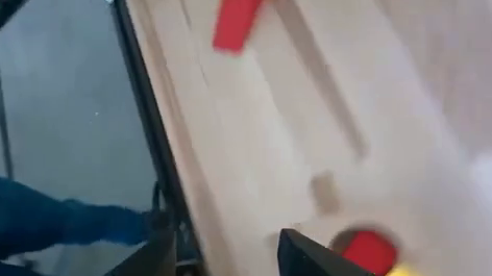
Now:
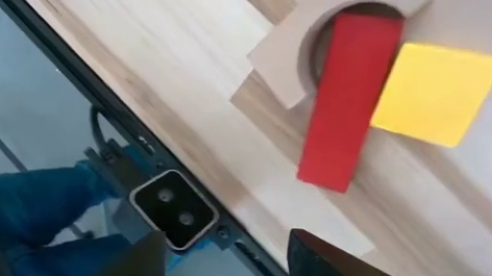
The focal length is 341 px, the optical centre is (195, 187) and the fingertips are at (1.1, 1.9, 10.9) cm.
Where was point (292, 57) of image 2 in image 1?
[329, 237]
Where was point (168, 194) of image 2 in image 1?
out of view
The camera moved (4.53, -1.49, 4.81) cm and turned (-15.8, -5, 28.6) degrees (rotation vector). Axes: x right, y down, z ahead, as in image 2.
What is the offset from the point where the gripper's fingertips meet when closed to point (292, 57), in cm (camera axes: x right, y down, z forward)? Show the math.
Match in image 1: (329, 237)
Lens distortion: small
Corrected for the turn = (329, 237) rotated by (15.8, 5, -28.6) degrees = (352, 63)
Disparity in x = 352 − 292 = 60 px
Pixels from centre = 352 − 195 = 157 px
Depth = (focal length × move right − pixels from centre × move ahead) ÷ disparity = (341 × 4.53 − 157 × 4.81) ÷ 60 = (1544.73 − 755.17) ÷ 60 = 789.56 ÷ 60 = 13.2 cm
Right of the camera = (x − centre x) × depth ÷ focal length = (292 − 195) × 13.2 ÷ 341 = 3.8 cm
Down from the camera = (y − centre y) × depth ÷ focal length = (57 − 187) × 13.2 ÷ 341 = -5.0 cm
Offset = (right, down, depth) − fingertips = (3.8, -5.0, 13.2) − (1.1, 1.9, 10.9) = (2.7, -6.9, 2.3) cm
Between the fingers? no
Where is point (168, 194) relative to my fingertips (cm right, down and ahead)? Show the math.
Match in image 1: out of view, so can't triangulate
Estimated depth ≈ 19.3 cm
Right of the camera = (x − centre x) × depth ÷ focal length = (168 − 195) × 19.3 ÷ 341 = -1.5 cm
Down from the camera = (y − centre y) × depth ÷ focal length = (194 − 187) × 19.3 ÷ 341 = 0.4 cm
Offset = (right, down, depth) − fingertips = (-1.5, 0.4, 19.3) − (1.1, 1.9, 10.9) = (-2.6, -1.5, 8.4) cm
Between the fingers? no
